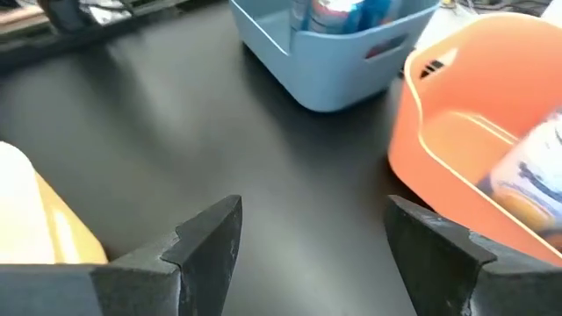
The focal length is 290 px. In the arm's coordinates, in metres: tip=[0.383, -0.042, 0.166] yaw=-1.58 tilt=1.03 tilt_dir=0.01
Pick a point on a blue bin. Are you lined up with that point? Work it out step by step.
Blue bin: pixel (322, 65)
Spot straight below the gripper: (302, 304)
Offset right in the picture ≈ 0.025 m
Offset up in the picture ≈ 0.203 m
Picture right, in the arm's axes = (cos(yaw), sin(yaw)) = (cos(-1.58), sin(-1.58)) = (-0.009, -1.000)
Picture up, in the arm's axes = (-sin(yaw), cos(yaw)) = (1.000, -0.009)
Move = offset right × picture right + offset up × picture up = 0.025 × (-0.009, -1.000) + 0.203 × (1.000, -0.009) = (0.203, -0.027) m
Goal = tip + move = (0.383, -0.042) + (0.203, -0.027) = (0.586, -0.069) m
Length of the move = √(0.203² + (-0.027)²) = 0.205 m
Lined up (within 0.02 m)? 0.205 ≥ 0.02, so no
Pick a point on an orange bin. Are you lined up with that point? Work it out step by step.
Orange bin: pixel (472, 105)
Spot straight below the gripper: (302, 304)
Offset right in the picture ≈ 0.213 m
Offset up in the picture ≈ 0.214 m
Picture right, in the arm's axes = (cos(yaw), sin(yaw)) = (cos(-1.58), sin(-1.58)) = (-0.009, -1.000)
Picture up, in the arm's axes = (-sin(yaw), cos(yaw)) = (1.000, -0.009)
Move = offset right × picture right + offset up × picture up = 0.213 × (-0.009, -1.000) + 0.214 × (1.000, -0.009) = (0.212, -0.215) m
Goal = tip + move = (0.383, -0.042) + (0.212, -0.215) = (0.595, -0.257) m
Length of the move = √(0.212² + (-0.215)²) = 0.302 m
Lined up (within 0.02 m)? 0.302 ≥ 0.02, so no
